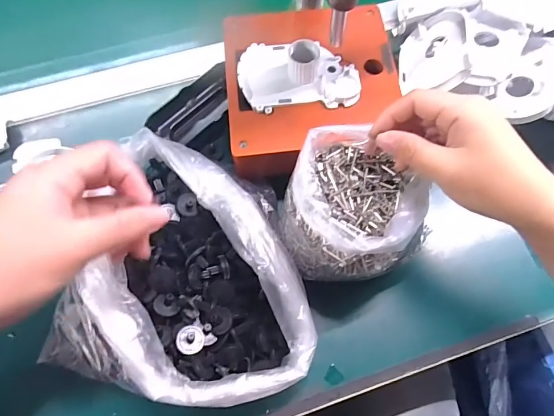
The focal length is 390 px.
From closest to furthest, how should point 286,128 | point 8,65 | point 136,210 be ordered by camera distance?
point 136,210, point 286,128, point 8,65

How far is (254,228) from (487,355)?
0.407 meters

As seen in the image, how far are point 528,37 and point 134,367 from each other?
0.427 m

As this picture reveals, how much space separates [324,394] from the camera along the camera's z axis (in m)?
0.318

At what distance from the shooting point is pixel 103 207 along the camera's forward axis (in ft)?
0.828

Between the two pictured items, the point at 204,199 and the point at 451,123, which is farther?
the point at 204,199

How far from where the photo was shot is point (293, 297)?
290 mm

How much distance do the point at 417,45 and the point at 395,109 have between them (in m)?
0.147

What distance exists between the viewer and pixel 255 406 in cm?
31.7

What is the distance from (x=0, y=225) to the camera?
0.615 feet

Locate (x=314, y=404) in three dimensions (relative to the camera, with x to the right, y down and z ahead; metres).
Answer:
(0.031, 0.158, 0.316)

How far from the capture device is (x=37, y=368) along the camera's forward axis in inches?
13.03

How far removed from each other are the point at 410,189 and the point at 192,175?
0.166 metres

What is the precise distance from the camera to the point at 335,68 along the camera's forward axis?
0.347m

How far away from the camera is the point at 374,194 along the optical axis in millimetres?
287

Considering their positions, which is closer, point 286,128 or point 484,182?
point 484,182

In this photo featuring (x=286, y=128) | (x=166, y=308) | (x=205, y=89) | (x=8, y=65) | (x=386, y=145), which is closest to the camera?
(x=386, y=145)

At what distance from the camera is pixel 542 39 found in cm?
34.9

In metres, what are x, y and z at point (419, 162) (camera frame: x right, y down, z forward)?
(0.092, -0.030, 0.249)

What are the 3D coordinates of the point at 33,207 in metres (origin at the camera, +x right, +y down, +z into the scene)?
(-0.116, 0.000, 0.196)

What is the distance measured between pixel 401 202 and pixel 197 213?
166mm

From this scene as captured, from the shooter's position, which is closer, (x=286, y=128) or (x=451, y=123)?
(x=451, y=123)

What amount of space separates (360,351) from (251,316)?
10.2 centimetres
